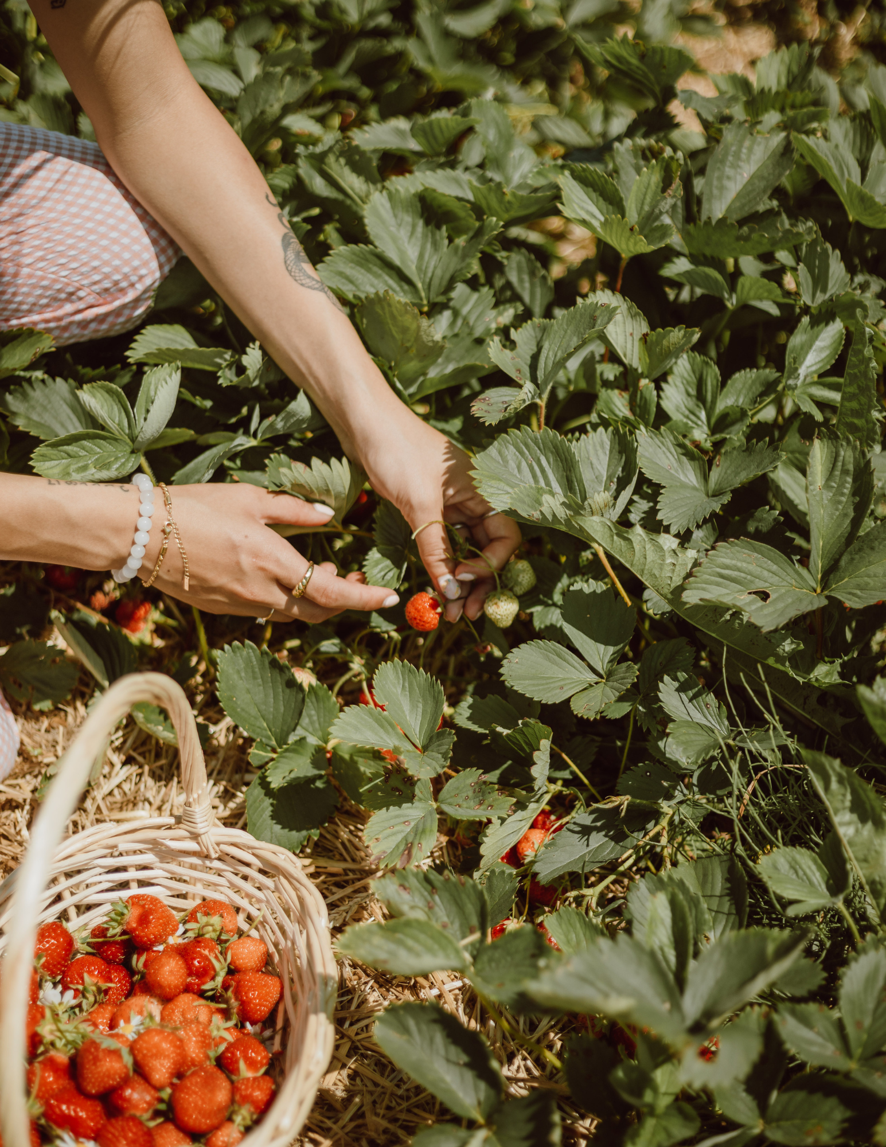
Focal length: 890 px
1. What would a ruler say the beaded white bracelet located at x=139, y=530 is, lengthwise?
2.6 inches.
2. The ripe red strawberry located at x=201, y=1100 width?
1.4 inches.
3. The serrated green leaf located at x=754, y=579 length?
3.6 inches.
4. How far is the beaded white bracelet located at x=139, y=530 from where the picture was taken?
21.6 inches.
